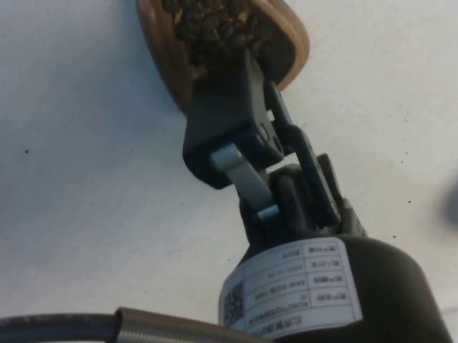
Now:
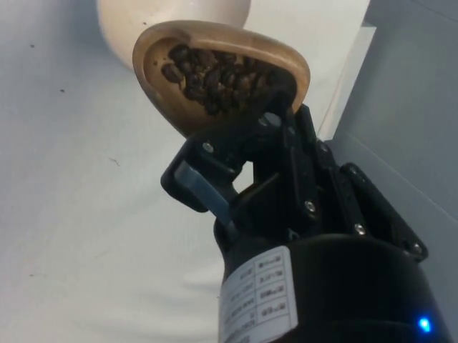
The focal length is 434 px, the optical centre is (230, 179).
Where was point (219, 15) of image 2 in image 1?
out of view
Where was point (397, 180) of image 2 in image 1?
out of view
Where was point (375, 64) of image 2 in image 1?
out of view
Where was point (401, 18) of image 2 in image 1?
out of view
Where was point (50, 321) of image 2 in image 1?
out of view
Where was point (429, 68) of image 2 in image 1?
out of view
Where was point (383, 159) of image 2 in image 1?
out of view
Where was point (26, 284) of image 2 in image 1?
out of view
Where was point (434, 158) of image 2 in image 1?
out of view
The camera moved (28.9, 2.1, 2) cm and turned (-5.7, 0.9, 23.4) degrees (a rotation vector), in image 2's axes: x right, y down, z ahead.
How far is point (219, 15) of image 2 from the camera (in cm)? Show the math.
In image 1: out of view, so can't triangulate
Depth: about 35.4 cm
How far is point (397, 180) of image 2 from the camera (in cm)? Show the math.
In image 1: out of view, so can't triangulate
Depth: about 117.0 cm
